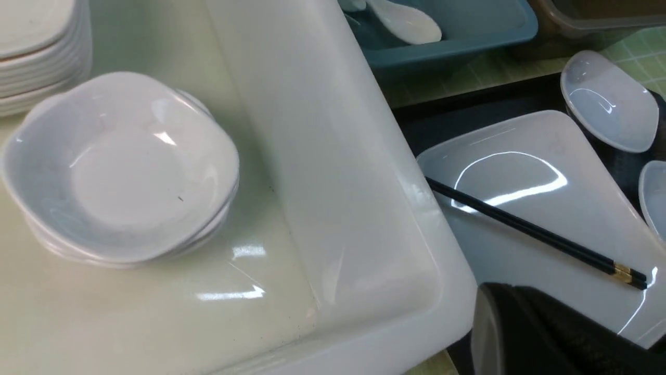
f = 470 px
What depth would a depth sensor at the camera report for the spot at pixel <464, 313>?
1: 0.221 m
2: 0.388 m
1
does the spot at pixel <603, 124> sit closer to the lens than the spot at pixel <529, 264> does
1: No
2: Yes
1
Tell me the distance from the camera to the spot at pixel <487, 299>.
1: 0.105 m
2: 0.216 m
1
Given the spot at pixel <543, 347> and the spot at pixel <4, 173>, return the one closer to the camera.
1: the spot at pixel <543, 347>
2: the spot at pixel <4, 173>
1
